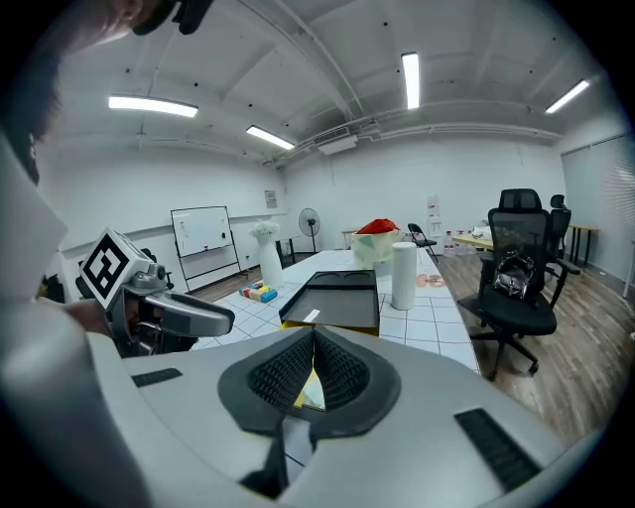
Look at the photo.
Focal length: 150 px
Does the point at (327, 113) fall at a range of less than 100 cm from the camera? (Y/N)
N
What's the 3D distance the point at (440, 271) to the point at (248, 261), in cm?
From the point at (440, 271) to the point at (248, 261) it is 415.7 cm.
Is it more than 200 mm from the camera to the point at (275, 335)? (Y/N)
N
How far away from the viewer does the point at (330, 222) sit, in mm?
In this image, the depth of the point at (330, 222) is roughly 4203 mm.
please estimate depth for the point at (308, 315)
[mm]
The point at (308, 315) is at a depth of 309 mm.
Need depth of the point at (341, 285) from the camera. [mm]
From the lens, the point at (341, 285) is about 403 mm away.
